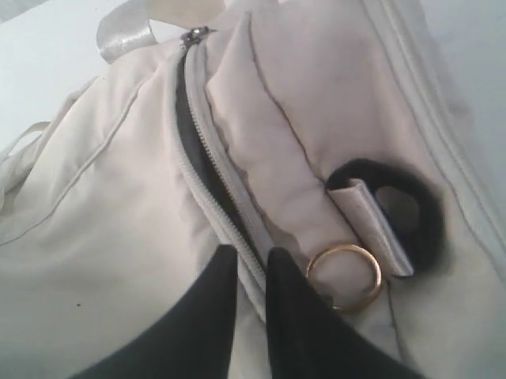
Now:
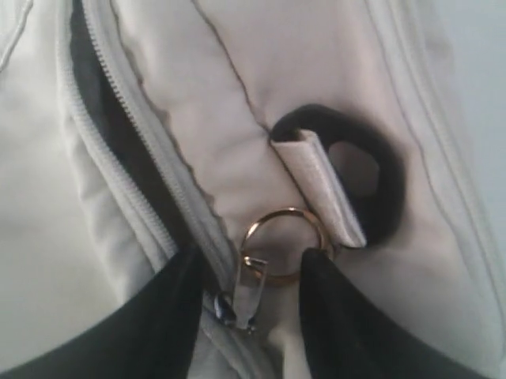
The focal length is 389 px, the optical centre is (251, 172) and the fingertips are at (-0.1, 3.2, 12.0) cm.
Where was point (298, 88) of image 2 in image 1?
[347, 146]
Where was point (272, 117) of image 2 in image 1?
[327, 170]
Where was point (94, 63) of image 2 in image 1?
[195, 137]
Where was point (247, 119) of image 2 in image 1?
[307, 174]
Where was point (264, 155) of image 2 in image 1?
[322, 201]
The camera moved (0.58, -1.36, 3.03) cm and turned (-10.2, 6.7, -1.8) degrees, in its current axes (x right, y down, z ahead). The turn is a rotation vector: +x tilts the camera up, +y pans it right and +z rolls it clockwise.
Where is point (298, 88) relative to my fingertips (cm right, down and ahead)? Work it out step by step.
Same point in image 1: (347, 146)
Lens distortion: small
With the camera's turn undone = (347, 146) rotated by (10.2, -6.7, 1.8) degrees = (304, 79)
Parallax in y = 79 - 88 = -9 px, too small to triangulate
Depth ≈ 11.8 cm
Right of the camera = (x - centre x) × depth / focal length = (298 - 251) × 11.8 / 389 = 1.4 cm
Down from the camera = (y - centre y) × depth / focal length = (88 - 172) × 11.8 / 389 = -2.5 cm
Offset = (right, down, depth) - fingertips = (1.4, -2.5, 11.8) - (-0.1, 3.2, 12.0) = (1.5, -5.7, -0.2) cm
If I closed now, would that point be between the fingertips? no
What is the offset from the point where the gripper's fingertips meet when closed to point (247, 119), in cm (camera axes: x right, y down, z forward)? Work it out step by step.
Same point in image 1: (307, 174)
Lens distortion: small
With the camera's turn undone = (307, 174) rotated by (10.2, -6.7, 1.8) degrees = (263, 105)
Parallax in x = 263 - 247 = 16 px
Pixels from centre = 263 - 251 = 12 px
Depth = (focal length × move right - pixels from centre × move ahead) / parallax = (389 × 0.58 - 12 × 3.03) / 16 = (225.62 - 36.36) / 16 = 189.26 / 16 = 11.8 cm
Right of the camera = (x - centre x) × depth / focal length = (247 - 251) × 11.8 / 389 = -0.1 cm
Down from the camera = (y - centre y) × depth / focal length = (119 - 172) × 11.8 / 389 = -1.6 cm
Offset = (right, down, depth) - fingertips = (-0.1, -1.6, 11.8) - (-0.1, 3.2, 12.0) = (0.0, -4.8, -0.2) cm
If I closed now, would that point be between the fingertips? no
